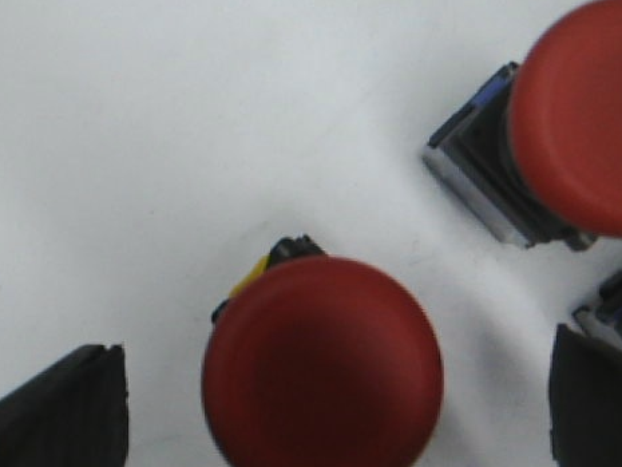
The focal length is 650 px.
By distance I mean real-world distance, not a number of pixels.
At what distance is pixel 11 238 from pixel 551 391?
0.140 metres

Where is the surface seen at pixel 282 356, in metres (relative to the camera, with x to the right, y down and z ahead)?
(-0.004, 0.019, 0.102)

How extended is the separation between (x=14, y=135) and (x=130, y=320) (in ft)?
0.189

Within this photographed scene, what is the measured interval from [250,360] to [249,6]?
11.2 cm

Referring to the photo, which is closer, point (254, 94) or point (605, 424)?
point (605, 424)

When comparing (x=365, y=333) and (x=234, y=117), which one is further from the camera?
(x=234, y=117)

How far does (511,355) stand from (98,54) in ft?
0.452

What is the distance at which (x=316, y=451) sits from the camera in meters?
0.101

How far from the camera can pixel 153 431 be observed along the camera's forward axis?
0.177 meters

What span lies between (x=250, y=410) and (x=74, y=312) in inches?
3.66

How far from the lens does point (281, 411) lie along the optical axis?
101 mm

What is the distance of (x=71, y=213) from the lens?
17.8 cm

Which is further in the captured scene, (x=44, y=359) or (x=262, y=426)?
(x=44, y=359)

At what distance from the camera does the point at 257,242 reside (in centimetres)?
17.8

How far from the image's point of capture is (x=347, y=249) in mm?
178

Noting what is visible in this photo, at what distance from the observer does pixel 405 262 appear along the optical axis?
0.178 m

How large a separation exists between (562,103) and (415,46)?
0.083m

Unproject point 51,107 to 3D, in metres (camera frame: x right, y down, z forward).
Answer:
(-0.069, -0.033, 0.178)

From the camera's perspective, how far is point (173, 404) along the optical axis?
0.581 feet

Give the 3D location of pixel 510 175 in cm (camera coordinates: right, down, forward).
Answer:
(4.0, -1.1, 12.9)

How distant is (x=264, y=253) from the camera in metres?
0.178
